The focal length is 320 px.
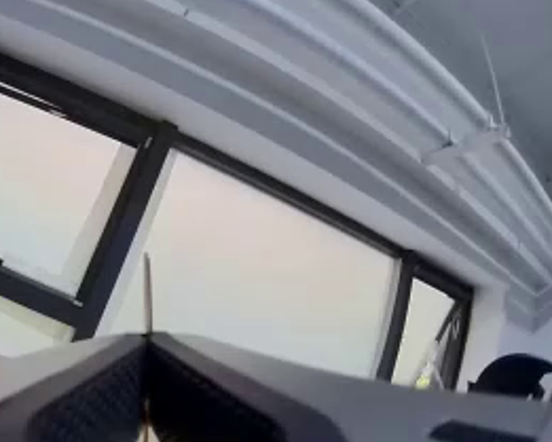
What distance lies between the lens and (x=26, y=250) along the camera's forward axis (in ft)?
3.05

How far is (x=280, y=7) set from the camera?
890mm

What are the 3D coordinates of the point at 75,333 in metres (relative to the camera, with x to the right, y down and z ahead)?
(-0.665, 0.424, 0.949)

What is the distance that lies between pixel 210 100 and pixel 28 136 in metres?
0.75

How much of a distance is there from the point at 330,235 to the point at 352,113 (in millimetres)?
676

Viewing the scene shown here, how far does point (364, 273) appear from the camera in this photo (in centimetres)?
192.1

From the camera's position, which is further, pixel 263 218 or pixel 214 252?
pixel 263 218

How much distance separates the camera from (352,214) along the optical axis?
1.75m

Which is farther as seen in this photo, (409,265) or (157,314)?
(409,265)

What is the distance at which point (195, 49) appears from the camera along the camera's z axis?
1093mm

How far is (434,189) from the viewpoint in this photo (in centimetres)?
181.7

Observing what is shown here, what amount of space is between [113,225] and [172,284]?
354 millimetres

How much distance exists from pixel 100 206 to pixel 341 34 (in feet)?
3.46

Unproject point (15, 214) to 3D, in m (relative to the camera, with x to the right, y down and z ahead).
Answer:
(-0.940, -0.001, 0.914)

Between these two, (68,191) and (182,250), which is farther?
(182,250)

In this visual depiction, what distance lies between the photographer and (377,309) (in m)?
1.95

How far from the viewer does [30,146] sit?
96.2cm
